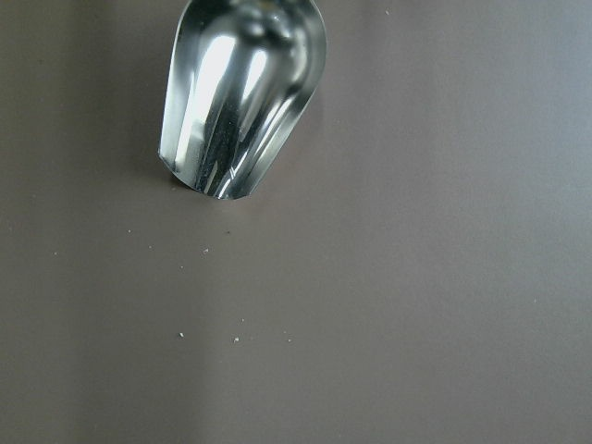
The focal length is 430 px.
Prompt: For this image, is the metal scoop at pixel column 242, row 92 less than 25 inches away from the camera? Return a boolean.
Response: true

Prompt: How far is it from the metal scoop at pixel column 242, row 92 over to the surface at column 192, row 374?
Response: about 7.9 inches

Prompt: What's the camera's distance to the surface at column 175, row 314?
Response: about 12.1 inches

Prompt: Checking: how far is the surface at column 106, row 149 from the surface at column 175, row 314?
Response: about 5.1 inches

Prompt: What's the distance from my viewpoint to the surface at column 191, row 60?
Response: about 11.0 inches

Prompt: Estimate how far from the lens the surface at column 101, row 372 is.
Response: about 12.0 inches

